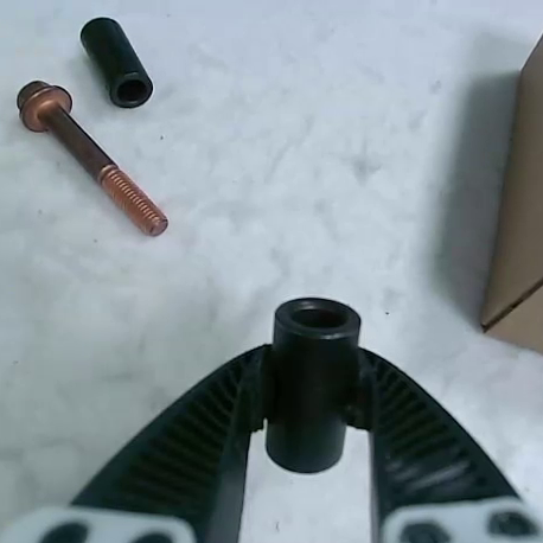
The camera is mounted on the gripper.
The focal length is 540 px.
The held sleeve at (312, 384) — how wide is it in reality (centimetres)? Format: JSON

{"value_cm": 2.5}

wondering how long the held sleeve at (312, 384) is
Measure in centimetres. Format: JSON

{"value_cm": 4.2}

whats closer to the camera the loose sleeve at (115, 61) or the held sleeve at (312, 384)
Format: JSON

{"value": "held sleeve"}

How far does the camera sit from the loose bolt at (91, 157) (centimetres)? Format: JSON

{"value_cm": 19.7}

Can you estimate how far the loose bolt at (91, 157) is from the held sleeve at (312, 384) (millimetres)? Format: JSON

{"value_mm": 131}

